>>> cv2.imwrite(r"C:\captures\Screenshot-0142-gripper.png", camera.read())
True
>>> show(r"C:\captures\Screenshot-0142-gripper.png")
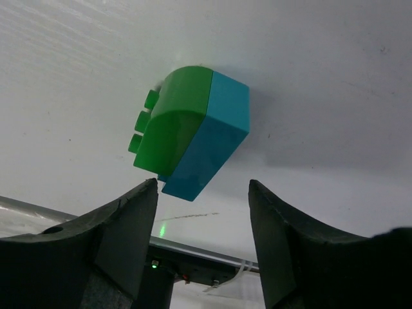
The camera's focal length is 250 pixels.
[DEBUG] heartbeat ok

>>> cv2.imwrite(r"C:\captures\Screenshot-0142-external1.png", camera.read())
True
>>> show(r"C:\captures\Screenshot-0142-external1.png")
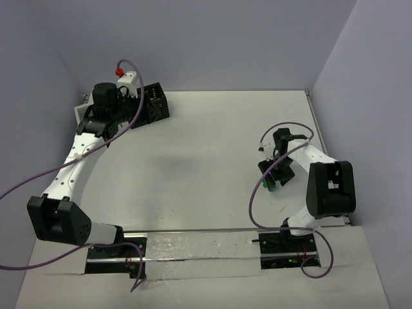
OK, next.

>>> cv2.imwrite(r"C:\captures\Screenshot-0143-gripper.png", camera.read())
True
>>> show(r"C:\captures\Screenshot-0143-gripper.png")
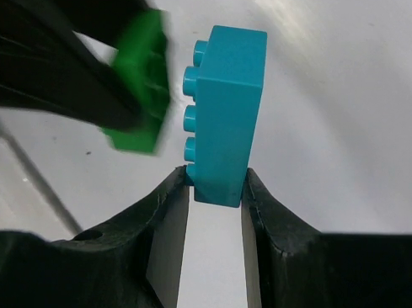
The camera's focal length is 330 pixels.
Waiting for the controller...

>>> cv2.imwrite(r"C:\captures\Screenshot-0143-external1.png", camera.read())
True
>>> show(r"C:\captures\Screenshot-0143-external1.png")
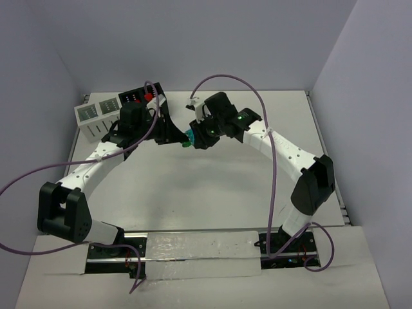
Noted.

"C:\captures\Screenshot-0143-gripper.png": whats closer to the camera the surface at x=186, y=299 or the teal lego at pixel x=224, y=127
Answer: the teal lego at pixel x=224, y=127
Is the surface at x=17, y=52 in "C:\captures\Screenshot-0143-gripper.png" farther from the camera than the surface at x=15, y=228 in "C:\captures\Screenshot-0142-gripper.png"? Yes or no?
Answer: no
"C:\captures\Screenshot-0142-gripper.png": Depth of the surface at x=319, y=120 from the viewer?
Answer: 13.1 centimeters
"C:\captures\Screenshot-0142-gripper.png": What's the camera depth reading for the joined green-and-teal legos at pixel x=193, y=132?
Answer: 10.1 centimeters
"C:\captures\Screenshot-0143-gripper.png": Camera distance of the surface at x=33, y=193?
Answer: 41.7 centimeters
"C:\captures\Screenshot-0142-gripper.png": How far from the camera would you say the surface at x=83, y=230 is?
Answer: 7.4 centimeters
